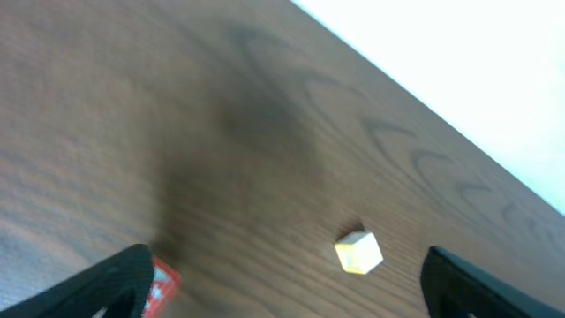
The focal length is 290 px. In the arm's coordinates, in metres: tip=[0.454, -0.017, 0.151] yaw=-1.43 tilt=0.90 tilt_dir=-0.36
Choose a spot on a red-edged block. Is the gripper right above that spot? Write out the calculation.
Red-edged block: at (165, 283)
Where the gripper would land: (178, 252)
Error right in the image ≈ -0.013 m
Error up in the image ≈ -0.019 m
Image right, in the arm's axes = (cos(yaw), sin(yaw)) = (cos(-1.43), sin(-1.43)) = (0.140, -0.990)
Image up, in the arm's axes = (-sin(yaw), cos(yaw)) = (0.990, 0.140)
Move = error right · image right + error up · image up = -0.013 · (0.140, -0.990) + (-0.019) · (0.990, 0.140) = (-0.021, 0.010) m
New position = tip + move = (0.454, -0.017) + (-0.021, 0.010) = (0.433, -0.007) m
Length of the move = √((-0.021)² + 0.010²) = 0.023 m
Lined up (within 0.02 m)? 0.023 ≥ 0.02, so no
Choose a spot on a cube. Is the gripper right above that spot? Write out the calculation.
Cube: at (357, 248)
Where the gripper would land: (178, 252)
Error right in the image ≈ 0.163 m
Error up in the image ≈ 0.005 m
Image right, in the arm's axes = (cos(yaw), sin(yaw)) = (cos(-1.43), sin(-1.43)) = (0.140, -0.990)
Image up, in the arm's axes = (-sin(yaw), cos(yaw)) = (0.990, 0.140)
Move = error right · image right + error up · image up = 0.163 · (0.140, -0.990) + 0.005 · (0.990, 0.140) = (0.028, -0.161) m
New position = tip + move = (0.454, -0.017) + (0.028, -0.161) = (0.482, -0.178) m
Length of the move = √(0.028² + (-0.161)²) = 0.163 m
Lined up (within 0.02 m)? 0.163 ≥ 0.02, so no
